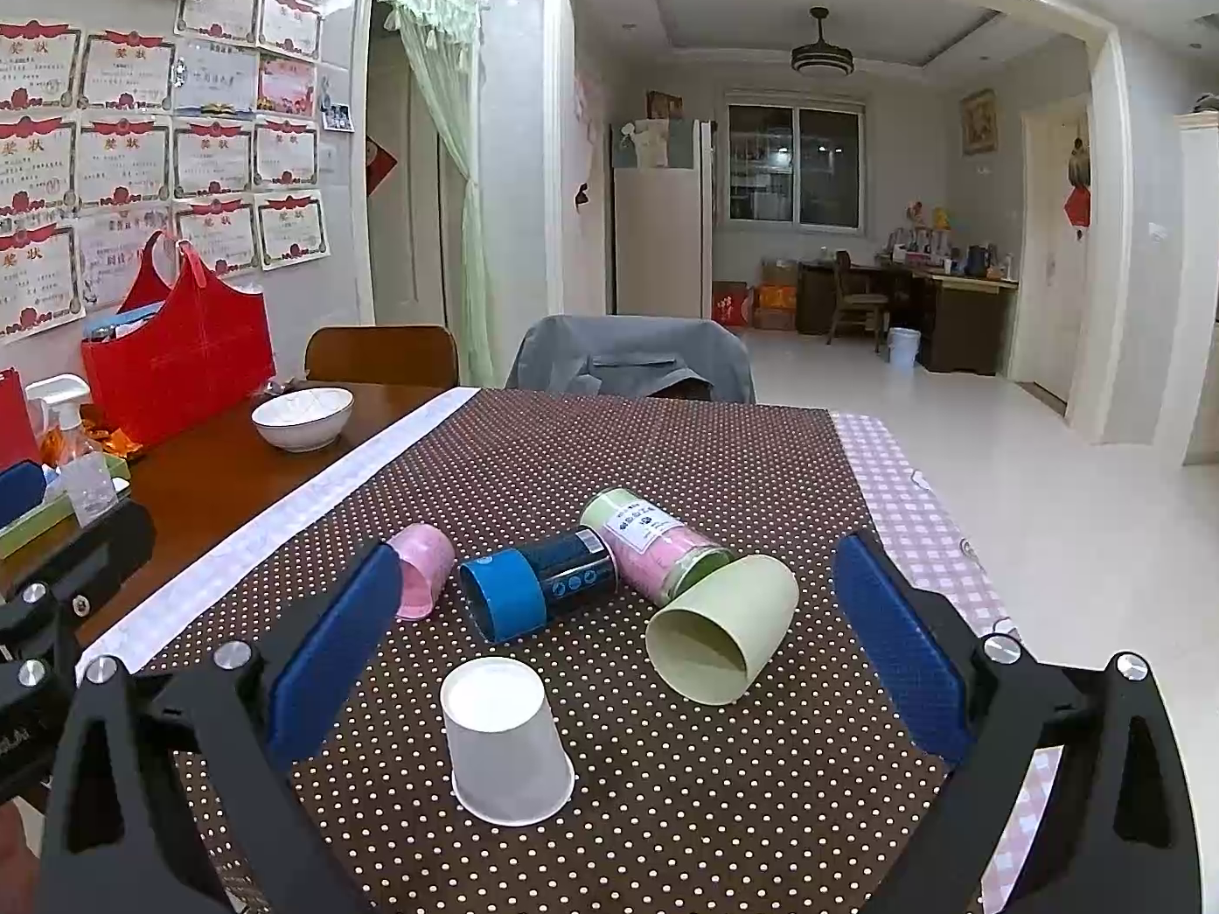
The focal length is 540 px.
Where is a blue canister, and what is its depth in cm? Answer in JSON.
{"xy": [540, 579], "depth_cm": 37.1}
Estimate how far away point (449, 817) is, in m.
0.225
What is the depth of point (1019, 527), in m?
1.582
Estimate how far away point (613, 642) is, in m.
0.381
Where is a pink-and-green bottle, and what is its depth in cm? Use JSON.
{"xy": [654, 553], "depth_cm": 40.1}
